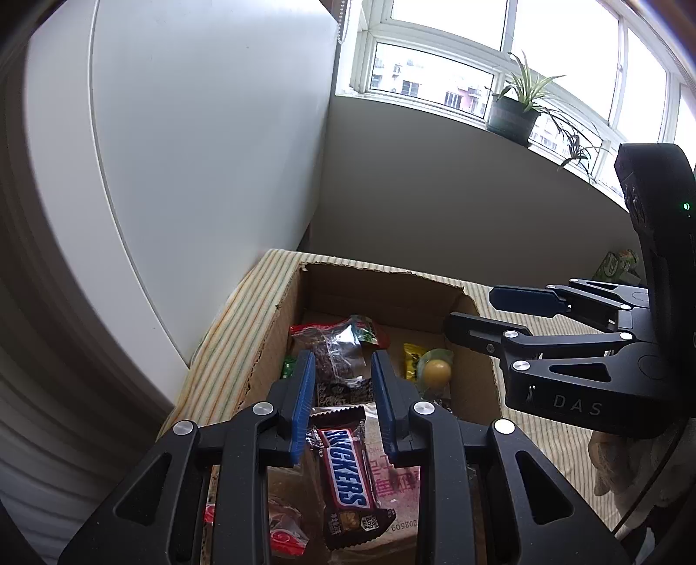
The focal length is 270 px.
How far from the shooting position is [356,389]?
0.619 feet

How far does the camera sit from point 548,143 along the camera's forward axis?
105.1cm

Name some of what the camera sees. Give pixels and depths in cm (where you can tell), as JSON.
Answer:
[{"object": "small green carton", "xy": [618, 265]}, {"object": "open cardboard box", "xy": [392, 287], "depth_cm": 25.3}, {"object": "dark clear packet", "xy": [339, 361]}, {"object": "potted plant", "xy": [513, 113], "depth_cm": 48.2}]

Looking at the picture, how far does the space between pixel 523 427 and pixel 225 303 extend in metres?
0.341

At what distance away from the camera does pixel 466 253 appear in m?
0.778

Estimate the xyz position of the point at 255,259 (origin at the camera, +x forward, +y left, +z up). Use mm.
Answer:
(339, 116, 39)

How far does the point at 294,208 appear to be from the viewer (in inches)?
19.26

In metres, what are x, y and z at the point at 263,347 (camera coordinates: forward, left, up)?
(0.172, 0.054, -0.040)

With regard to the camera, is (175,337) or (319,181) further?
(319,181)

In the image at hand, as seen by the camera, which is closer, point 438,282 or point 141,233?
point 141,233

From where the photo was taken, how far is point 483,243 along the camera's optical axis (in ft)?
2.440

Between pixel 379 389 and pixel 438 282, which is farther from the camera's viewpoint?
pixel 438 282

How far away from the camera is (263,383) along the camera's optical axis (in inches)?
6.84

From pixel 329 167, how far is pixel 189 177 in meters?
0.569

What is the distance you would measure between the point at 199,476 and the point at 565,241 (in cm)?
103.9

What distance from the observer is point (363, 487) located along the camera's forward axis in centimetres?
11.0

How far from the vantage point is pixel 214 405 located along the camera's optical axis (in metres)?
0.184

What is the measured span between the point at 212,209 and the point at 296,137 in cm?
26.5
